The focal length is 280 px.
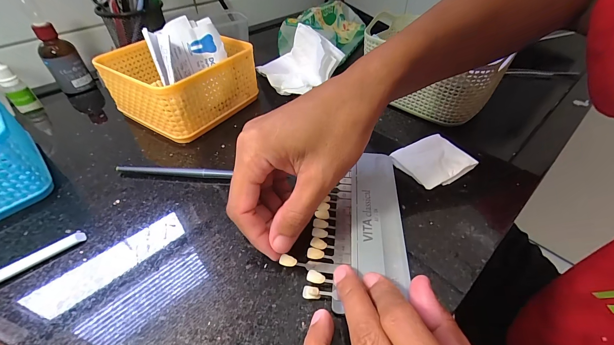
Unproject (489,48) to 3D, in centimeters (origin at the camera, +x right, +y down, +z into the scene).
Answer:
(14.8, -10.1, 23.0)

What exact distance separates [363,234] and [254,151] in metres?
0.102

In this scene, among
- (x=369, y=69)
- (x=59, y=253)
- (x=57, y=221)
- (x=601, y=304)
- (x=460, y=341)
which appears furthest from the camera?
(x=601, y=304)

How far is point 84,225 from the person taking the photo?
0.226 metres

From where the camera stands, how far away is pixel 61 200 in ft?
0.805

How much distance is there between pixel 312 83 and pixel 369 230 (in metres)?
0.224

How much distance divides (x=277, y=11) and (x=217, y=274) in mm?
745

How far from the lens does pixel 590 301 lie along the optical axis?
272 millimetres

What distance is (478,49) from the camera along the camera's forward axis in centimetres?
22.3

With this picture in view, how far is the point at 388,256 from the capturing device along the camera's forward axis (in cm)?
19.7

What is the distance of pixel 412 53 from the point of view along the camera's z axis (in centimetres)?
18.4

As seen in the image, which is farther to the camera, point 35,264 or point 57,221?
point 57,221

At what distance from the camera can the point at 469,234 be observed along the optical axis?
0.214 meters

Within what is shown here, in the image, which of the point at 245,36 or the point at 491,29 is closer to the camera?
the point at 491,29

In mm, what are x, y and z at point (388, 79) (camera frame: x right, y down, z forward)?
(52, -59, 179)

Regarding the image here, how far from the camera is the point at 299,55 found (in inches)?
15.54

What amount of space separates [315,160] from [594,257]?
286mm

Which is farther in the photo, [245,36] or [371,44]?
[245,36]

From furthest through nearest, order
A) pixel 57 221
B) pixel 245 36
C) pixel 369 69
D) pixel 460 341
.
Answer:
1. pixel 245 36
2. pixel 57 221
3. pixel 369 69
4. pixel 460 341

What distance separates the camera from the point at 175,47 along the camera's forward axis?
28.8 cm

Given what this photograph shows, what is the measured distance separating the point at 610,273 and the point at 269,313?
29.6cm

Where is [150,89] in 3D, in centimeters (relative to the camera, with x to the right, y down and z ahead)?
(-14.4, -7.7, 26.0)

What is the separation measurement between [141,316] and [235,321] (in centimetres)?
5.9
